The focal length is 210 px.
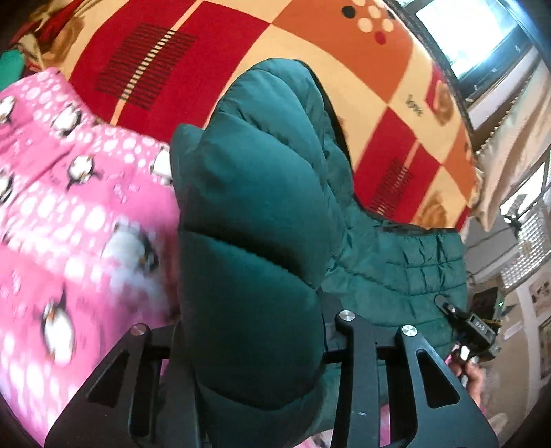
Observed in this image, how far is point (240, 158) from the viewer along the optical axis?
0.215 feet

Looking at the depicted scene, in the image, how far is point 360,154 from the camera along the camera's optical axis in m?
0.358

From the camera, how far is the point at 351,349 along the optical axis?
0.062m

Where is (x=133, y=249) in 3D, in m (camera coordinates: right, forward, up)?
(-0.119, 0.153, -0.020)

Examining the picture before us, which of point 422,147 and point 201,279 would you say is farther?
point 422,147

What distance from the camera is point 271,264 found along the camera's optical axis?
0.216 feet

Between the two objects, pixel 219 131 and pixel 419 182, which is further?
pixel 419 182

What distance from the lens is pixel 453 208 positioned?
1.733 ft

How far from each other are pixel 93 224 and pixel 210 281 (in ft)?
0.514

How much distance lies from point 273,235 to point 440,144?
1.915 ft

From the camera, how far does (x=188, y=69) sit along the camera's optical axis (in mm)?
229

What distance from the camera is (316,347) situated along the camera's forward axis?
0.067m

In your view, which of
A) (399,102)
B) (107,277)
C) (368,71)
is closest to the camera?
(107,277)

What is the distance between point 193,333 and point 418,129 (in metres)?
0.529

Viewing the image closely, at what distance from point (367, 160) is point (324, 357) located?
381mm

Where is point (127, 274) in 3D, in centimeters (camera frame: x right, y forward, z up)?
(-11.7, 14.0, -3.9)

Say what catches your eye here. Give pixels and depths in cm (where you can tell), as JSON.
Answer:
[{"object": "bright window", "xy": [472, 34]}, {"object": "bed cover", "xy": [339, 69], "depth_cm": 27.5}, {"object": "dark green quilted jacket", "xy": [248, 221], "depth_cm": 6.3}, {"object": "pink blanket", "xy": [69, 214]}]

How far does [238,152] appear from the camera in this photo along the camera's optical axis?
66 mm
